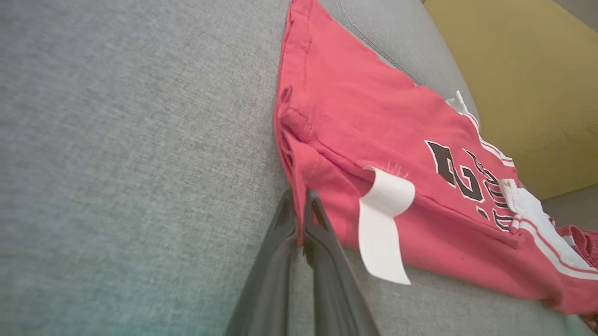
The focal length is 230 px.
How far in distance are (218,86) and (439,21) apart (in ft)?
4.445

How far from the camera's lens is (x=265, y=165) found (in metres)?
0.107

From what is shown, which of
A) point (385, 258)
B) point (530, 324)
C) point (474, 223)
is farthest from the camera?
point (530, 324)

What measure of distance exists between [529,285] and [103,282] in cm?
29.1

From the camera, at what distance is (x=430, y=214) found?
14.0 centimetres

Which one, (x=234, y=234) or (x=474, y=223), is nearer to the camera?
(x=234, y=234)

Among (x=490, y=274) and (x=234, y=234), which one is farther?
(x=490, y=274)

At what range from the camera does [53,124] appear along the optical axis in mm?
70

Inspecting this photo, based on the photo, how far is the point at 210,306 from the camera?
0.247 ft

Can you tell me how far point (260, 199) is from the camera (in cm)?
9.9

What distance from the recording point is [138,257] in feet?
0.230

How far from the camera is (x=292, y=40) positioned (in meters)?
0.156

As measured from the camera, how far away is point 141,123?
85 mm

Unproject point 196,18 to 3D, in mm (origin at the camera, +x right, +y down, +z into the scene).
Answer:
(-56, -88, 123)

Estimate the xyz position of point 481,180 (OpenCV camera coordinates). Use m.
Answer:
(0.193, 0.003, 0.237)

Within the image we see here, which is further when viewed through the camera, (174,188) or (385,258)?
(385,258)

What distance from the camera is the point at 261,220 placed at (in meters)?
0.095

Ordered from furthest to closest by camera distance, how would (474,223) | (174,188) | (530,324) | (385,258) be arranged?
(530,324)
(474,223)
(385,258)
(174,188)

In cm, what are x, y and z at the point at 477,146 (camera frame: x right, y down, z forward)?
(22.3, -4.0, 28.1)

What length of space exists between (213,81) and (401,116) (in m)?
0.158

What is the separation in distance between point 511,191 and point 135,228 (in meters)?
0.335

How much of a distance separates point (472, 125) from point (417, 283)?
262 mm
